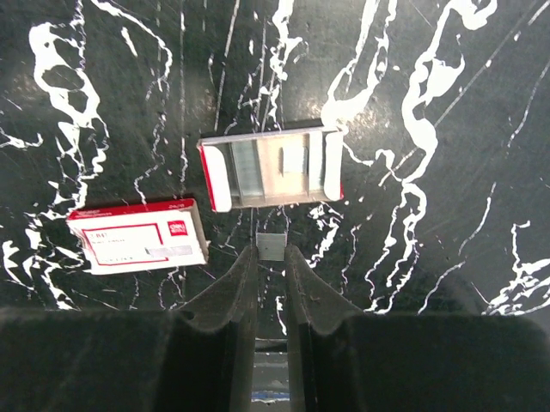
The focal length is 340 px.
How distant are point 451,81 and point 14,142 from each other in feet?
0.704

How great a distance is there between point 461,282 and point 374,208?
10.0 cm

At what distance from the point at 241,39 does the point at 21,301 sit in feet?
0.720

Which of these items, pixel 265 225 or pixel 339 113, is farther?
pixel 265 225

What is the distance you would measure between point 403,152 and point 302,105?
61 millimetres

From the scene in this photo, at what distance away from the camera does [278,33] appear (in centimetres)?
14.5

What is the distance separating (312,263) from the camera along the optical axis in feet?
0.719

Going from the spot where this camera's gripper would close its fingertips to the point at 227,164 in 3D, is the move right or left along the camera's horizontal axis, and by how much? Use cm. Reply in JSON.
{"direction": "left", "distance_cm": 2.3}

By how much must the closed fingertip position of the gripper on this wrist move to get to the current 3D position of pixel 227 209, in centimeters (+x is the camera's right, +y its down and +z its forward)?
(-2.4, -2.0, 2.9)

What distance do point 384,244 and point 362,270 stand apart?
0.025m

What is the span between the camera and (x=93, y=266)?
194 millimetres

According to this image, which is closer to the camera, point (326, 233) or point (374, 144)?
point (374, 144)

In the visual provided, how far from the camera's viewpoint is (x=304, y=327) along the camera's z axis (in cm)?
6.3

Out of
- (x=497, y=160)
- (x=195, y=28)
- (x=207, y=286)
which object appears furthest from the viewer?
(x=207, y=286)

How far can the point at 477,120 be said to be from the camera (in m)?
0.172

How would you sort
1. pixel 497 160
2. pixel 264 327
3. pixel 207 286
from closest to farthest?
pixel 497 160, pixel 207 286, pixel 264 327

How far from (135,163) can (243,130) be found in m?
0.059

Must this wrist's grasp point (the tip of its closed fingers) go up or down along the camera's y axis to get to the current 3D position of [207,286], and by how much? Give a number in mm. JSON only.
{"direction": "down", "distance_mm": 32}

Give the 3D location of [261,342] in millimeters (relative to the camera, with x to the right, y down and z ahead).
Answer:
(-11, 106, 267)

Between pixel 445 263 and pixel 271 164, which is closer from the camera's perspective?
pixel 271 164

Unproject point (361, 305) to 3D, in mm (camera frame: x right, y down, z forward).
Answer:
(63, 70, 245)

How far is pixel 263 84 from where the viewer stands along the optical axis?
156 mm

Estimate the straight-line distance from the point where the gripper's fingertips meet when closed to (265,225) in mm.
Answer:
52

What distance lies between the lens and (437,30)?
147 mm

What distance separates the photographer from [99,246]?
186mm

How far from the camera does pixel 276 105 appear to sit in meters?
0.162

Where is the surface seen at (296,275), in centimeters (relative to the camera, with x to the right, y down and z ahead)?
(0.7, 2.1, 10.7)
